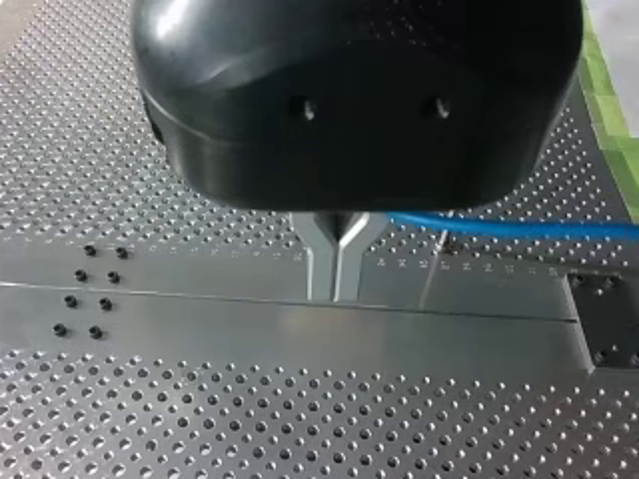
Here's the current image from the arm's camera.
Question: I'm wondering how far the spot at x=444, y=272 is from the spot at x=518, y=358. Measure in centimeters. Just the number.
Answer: 10

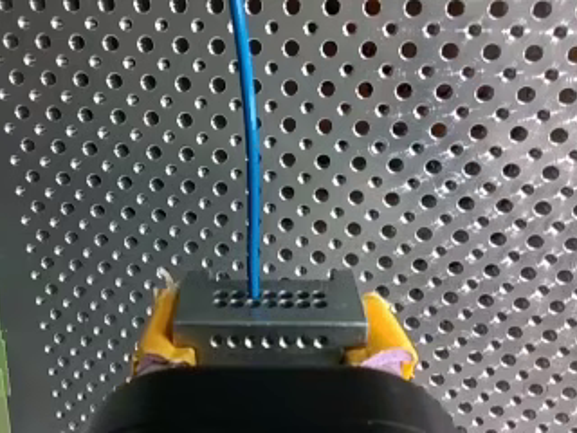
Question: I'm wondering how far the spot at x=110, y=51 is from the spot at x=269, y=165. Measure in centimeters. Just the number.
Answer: 11

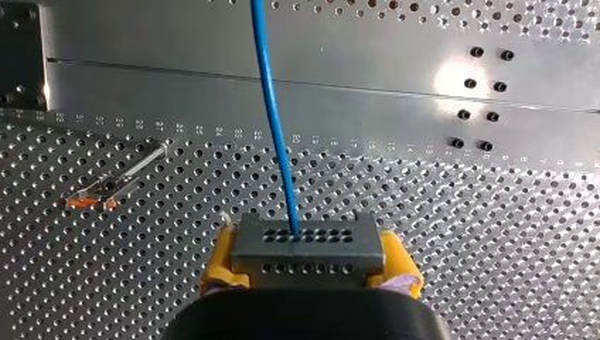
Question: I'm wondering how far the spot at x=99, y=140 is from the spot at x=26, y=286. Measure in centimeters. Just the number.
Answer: 20

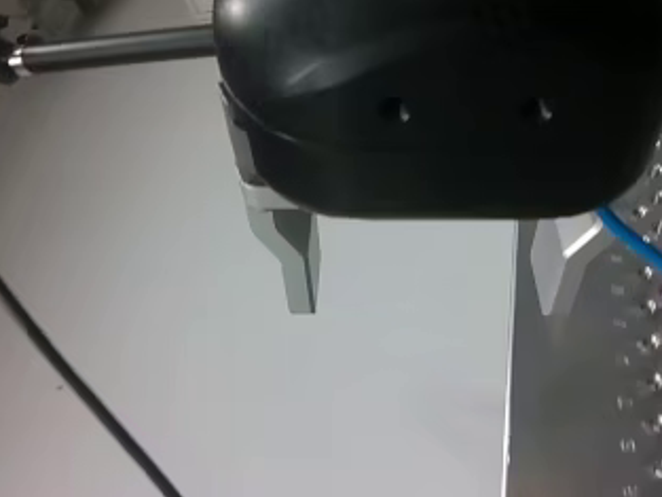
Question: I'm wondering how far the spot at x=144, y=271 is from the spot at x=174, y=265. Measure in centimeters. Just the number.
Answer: 7

